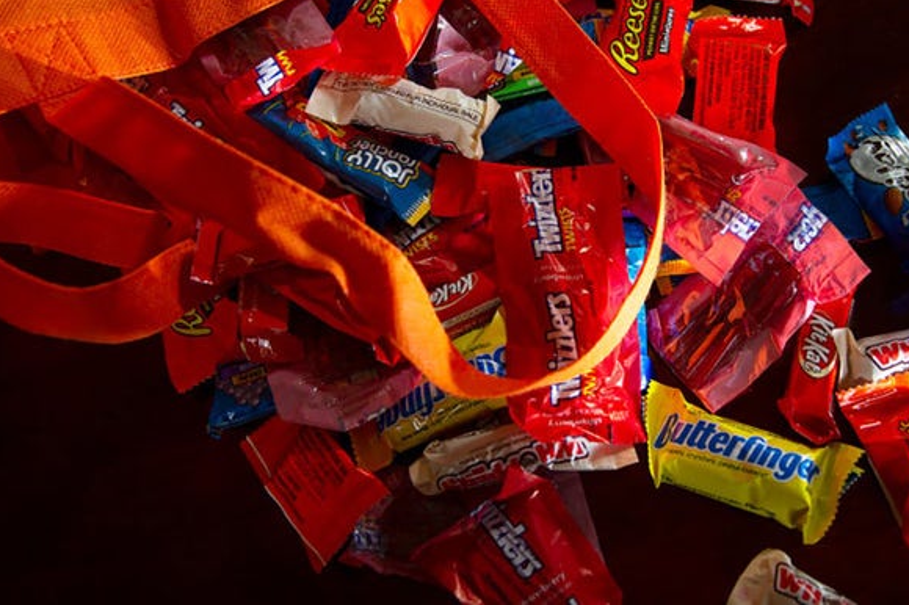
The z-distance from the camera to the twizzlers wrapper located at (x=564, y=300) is 433 mm.
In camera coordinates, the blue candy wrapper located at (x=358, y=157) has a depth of 443 mm.
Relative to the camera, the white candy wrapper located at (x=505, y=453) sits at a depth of 432 mm.
